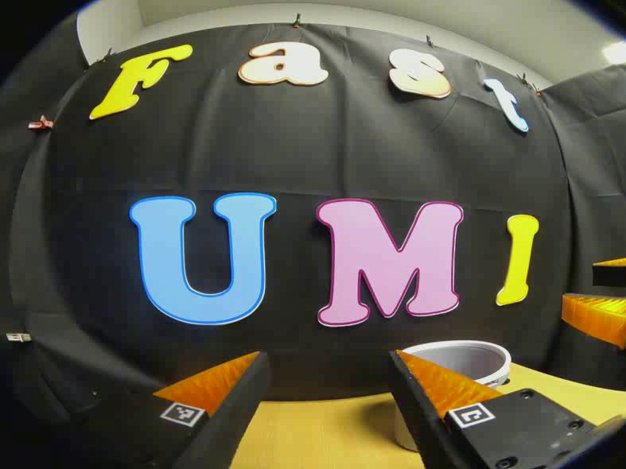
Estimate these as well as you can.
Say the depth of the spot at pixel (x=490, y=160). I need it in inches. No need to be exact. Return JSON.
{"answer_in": 21}
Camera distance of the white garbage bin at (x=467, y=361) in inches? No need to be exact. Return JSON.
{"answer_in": 14}
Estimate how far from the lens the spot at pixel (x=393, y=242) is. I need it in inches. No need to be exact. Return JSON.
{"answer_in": 19}
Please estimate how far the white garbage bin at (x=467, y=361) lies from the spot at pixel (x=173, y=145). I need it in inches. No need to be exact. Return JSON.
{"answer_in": 30}
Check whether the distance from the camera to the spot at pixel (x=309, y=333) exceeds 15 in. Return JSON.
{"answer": true}
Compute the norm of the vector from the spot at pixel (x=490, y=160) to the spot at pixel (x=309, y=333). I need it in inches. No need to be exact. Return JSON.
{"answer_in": 26}
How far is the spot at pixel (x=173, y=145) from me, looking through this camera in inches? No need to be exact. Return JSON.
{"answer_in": 18}
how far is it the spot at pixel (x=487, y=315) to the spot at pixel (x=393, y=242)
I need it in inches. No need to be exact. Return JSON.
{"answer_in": 14}
